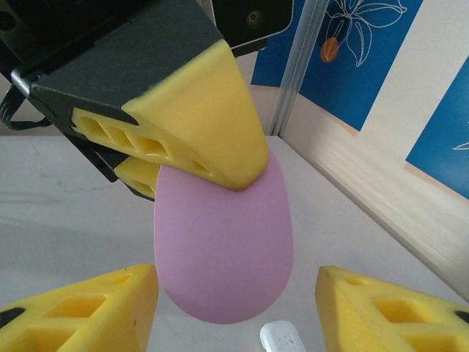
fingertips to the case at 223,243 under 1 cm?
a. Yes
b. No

b. No

